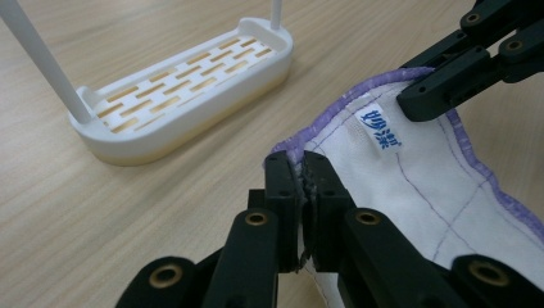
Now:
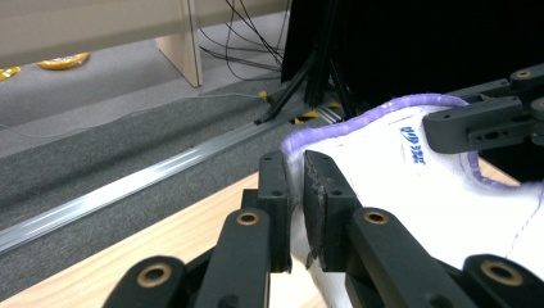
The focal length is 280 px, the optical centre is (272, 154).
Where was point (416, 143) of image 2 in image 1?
moved
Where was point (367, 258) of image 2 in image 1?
on the gripper
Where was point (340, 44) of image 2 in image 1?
out of view
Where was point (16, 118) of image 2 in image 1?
out of view
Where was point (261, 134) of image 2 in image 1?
hidden
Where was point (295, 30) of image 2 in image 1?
out of view
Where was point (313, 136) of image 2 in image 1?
moved
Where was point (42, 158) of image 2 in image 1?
out of view
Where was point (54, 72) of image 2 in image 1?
out of view
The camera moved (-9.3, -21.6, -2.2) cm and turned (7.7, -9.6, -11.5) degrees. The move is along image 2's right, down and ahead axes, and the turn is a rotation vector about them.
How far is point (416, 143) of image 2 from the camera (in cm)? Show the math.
In image 1: it moved, so can't triangulate
Depth by eye ≈ 12.8 cm
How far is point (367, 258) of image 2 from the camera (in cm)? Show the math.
In image 1: it moves with the camera, so can't triangulate
Depth by eye ≈ 5.8 cm
